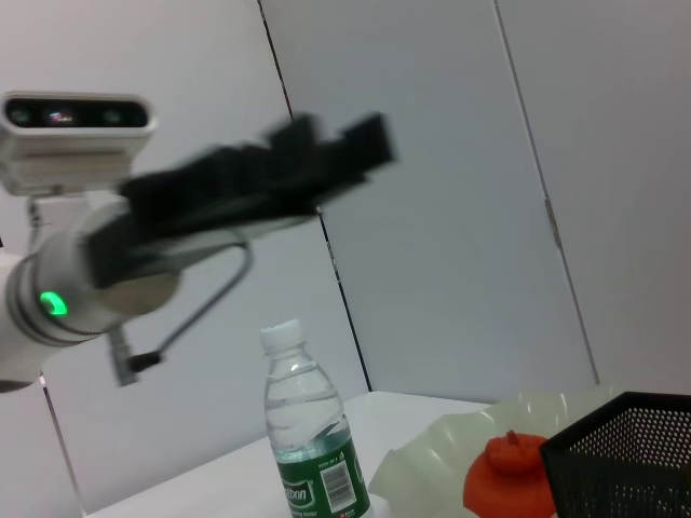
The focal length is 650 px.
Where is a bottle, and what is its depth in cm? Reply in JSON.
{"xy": [308, 442], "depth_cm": 47.5}
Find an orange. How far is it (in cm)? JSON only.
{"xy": [507, 469], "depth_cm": 42.1}
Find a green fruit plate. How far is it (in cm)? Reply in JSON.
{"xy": [437, 459], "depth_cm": 52.8}
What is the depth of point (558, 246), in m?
0.61
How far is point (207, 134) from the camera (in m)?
0.89
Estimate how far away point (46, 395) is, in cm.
78.3
